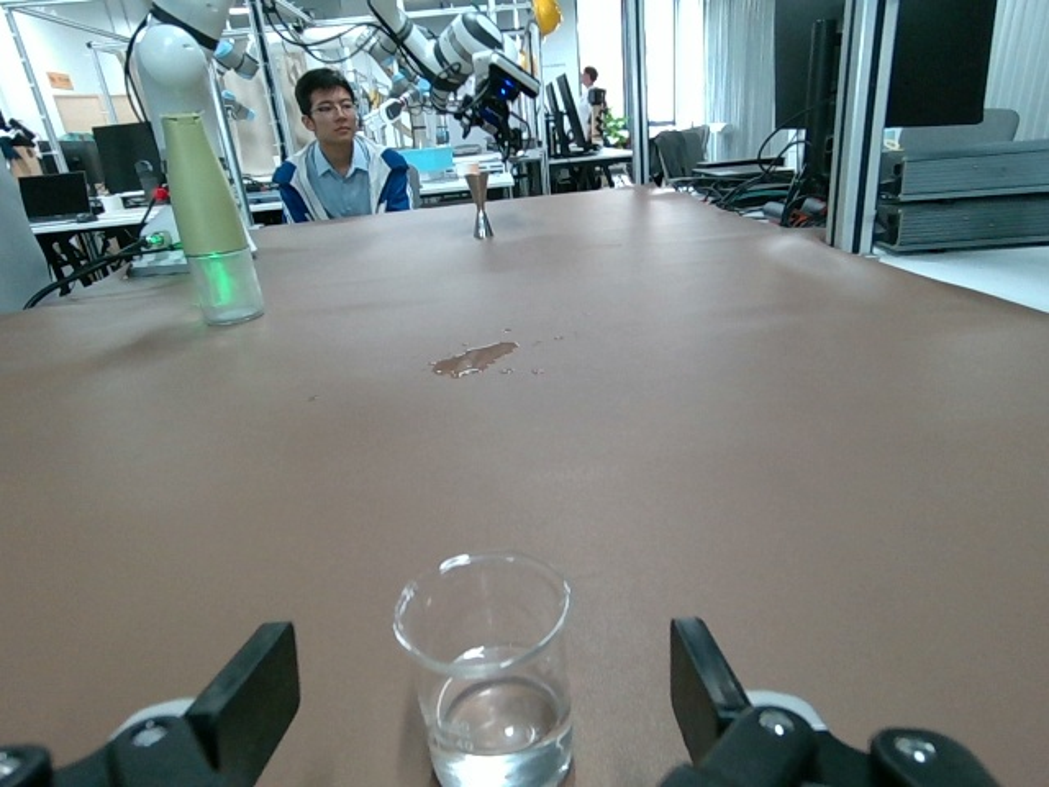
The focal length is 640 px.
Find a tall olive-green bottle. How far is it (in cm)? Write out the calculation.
Location: (208, 225)
Endpoints: (178, 115), (237, 322)
Span in pixels = √((237 − 178)² + (322 − 115)²) = 215 px
Real span ≈ 23.0 cm
Depth = focal length × real span / span in pixels = 640 × 23.0 / 215 = 68.5 cm
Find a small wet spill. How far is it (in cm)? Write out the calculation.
Location: (464, 364)
Endpoints: (433, 371), (512, 351)
Span in pixels = √((512 − 433)² + (371 − 351)²) = 81 px
Real span ≈ 7.3 cm
Depth = focal length × real span / span in pixels = 640 × 7.3 / 81 = 57.7 cm
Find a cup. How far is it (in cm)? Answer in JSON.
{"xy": [479, 622], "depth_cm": 24.6}
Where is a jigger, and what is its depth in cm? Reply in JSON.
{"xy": [479, 179], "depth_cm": 120.8}
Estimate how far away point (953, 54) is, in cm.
101.4
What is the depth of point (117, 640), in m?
0.26
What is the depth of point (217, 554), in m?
0.32
